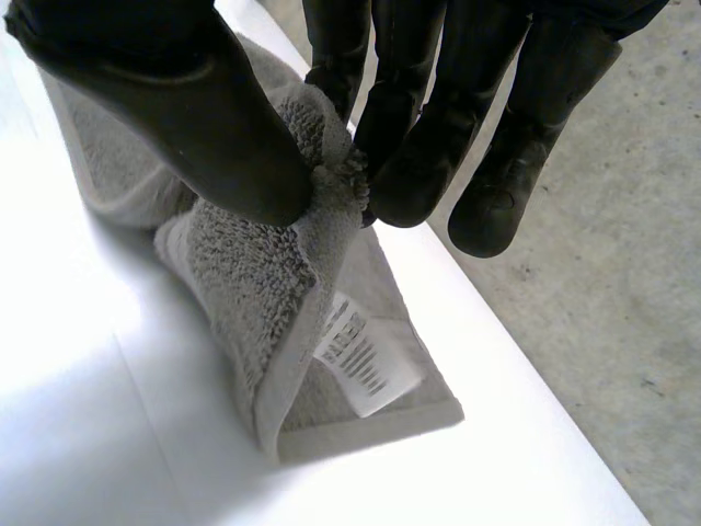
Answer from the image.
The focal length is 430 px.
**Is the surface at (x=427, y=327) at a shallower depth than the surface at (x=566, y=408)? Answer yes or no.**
yes

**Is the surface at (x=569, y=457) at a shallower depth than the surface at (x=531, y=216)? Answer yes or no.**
yes

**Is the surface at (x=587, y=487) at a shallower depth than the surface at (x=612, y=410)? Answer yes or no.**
yes

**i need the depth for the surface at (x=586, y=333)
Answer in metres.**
0.581m

